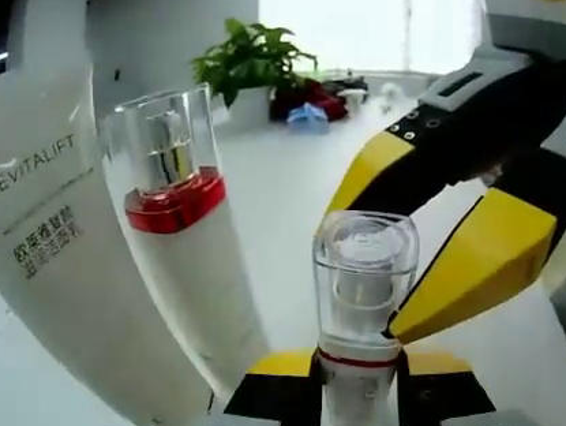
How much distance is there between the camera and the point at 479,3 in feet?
4.324

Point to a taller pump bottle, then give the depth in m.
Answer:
(188, 257), 0.103 m

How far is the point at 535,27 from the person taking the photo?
0.067m

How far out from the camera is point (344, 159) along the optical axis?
1.715 ft

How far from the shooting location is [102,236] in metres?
0.079

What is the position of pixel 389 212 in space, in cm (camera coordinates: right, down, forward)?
(3.6, 0.0, 9.3)

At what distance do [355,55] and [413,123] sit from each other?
7.015 ft

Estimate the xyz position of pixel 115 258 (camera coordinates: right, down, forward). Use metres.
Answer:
(-0.057, 0.014, 0.083)

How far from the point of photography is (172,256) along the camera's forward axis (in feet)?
0.332

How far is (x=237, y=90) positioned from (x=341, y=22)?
1.521 meters

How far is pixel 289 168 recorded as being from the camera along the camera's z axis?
50.2 centimetres

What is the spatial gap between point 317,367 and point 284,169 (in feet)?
1.399

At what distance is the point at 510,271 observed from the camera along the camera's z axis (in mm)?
50

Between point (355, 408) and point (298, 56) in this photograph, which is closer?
point (355, 408)

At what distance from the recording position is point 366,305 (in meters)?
0.073

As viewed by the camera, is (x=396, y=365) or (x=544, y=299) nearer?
(x=396, y=365)

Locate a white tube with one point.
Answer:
(56,257)

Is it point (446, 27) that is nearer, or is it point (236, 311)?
point (236, 311)

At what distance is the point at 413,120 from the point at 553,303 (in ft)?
0.697
